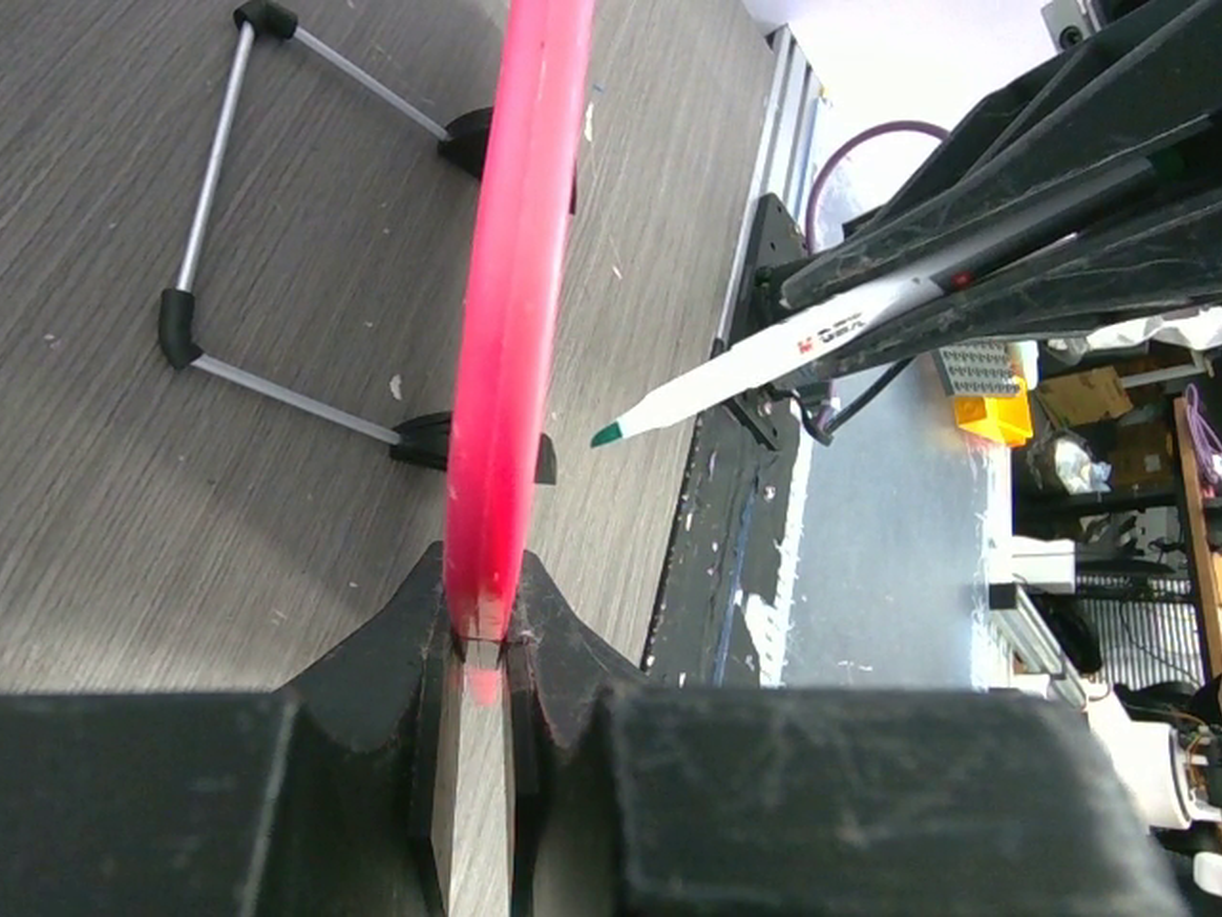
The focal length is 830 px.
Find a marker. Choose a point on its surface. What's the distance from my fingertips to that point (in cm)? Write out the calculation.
Where the fingertips would meet: pixel (478, 563), depth ≈ 14.9 cm
Marker: pixel (827, 325), depth ≈ 16.7 cm
Forward = object depth − fingertip depth = 16.7 − 14.9 = 1.8 cm
Right of the fingertips ≈ 7.1 cm
Down from the fingertips ≈ -4.6 cm
Total distance = √(forward² + right² + down²) = √(1.8² + 7.1² + (-4.6)²) = 8.6 cm
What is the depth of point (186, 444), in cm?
27.0
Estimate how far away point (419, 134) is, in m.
0.37
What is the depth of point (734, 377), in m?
0.17
